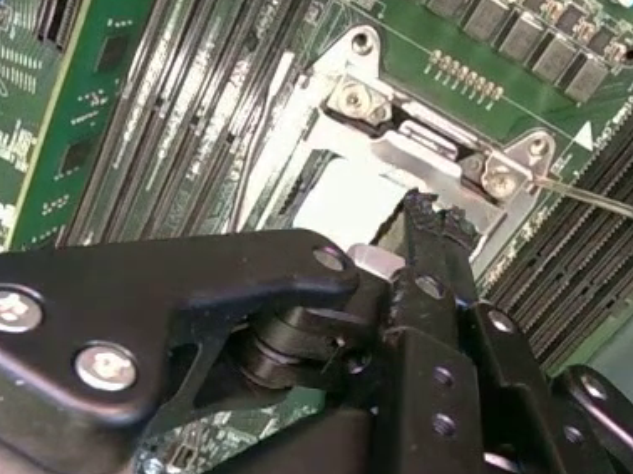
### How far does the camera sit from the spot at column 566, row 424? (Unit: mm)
92 mm

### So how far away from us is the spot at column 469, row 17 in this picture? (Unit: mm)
163 mm

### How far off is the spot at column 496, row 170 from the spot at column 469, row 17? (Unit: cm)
4.0 cm

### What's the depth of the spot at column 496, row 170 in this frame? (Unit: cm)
17.9 cm

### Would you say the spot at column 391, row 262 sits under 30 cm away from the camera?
Yes

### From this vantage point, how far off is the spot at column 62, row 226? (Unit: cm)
19.5 cm

